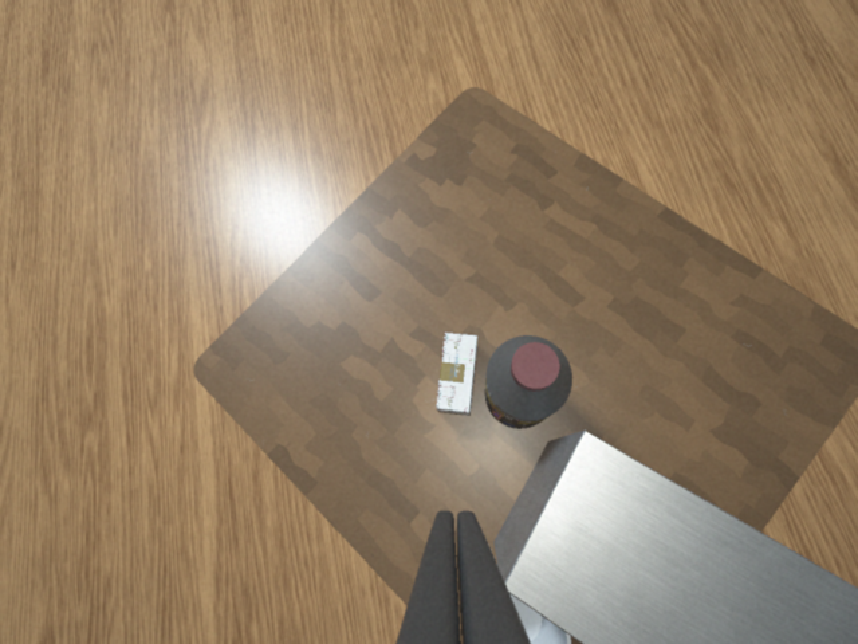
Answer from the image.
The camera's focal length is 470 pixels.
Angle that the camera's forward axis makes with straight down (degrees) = 17
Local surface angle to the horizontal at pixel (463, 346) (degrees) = 0
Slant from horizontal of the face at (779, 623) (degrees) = 0
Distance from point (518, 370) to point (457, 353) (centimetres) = 12.0
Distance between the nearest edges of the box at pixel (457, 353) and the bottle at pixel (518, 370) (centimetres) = 1.1
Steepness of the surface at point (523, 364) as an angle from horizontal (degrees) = 0
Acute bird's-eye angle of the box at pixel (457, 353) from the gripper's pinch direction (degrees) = 83
